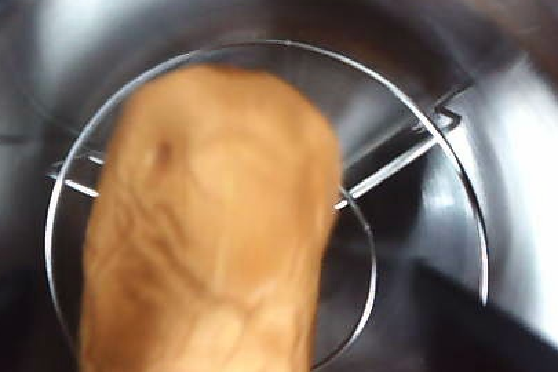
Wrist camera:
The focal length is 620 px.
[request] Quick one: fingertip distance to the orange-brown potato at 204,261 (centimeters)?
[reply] It's 1.9 cm.
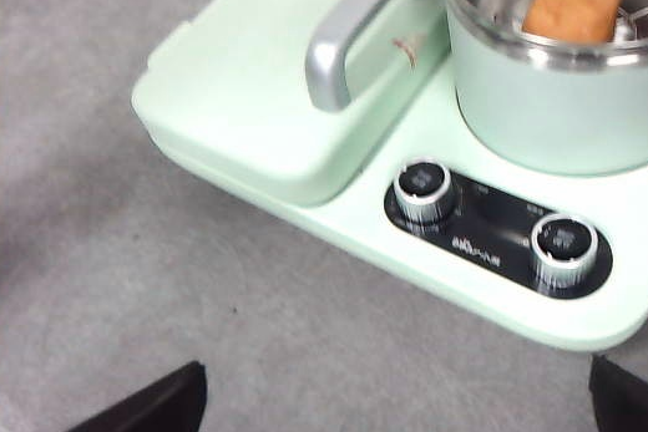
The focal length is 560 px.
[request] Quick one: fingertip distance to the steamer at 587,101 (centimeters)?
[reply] It's 20.2 cm.
